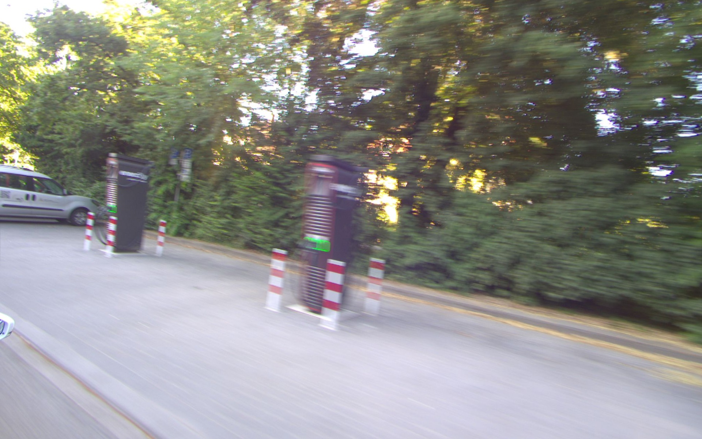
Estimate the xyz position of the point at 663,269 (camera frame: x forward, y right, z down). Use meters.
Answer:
(6.35, 5.46, 0.67)

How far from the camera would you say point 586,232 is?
22.6ft

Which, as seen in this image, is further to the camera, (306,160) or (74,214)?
(74,214)

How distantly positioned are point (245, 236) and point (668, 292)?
10.7m

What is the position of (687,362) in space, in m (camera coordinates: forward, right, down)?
(5.40, 5.01, 1.91)

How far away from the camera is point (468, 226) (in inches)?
321

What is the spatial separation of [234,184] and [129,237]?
12.2ft

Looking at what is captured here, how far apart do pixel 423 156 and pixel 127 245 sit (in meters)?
7.71

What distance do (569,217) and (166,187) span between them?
13073mm

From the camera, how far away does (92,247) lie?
9.54m

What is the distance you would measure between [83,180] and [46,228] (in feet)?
21.0

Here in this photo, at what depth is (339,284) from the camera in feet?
18.9

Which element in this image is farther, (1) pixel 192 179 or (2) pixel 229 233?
(1) pixel 192 179

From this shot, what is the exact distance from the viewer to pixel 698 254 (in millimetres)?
6138

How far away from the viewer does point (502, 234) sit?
777cm

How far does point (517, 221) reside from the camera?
783cm

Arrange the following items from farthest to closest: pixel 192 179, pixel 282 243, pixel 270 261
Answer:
pixel 192 179
pixel 282 243
pixel 270 261

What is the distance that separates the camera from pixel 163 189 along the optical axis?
1348 centimetres

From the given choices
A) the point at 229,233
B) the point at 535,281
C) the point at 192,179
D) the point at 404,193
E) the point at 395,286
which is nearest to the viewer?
the point at 535,281

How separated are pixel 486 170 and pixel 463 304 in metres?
3.34

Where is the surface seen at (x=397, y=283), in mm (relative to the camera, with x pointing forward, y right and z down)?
(8831, 1112, 1267)

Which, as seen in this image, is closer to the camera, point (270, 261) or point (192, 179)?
point (270, 261)

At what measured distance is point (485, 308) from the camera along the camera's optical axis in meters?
7.15
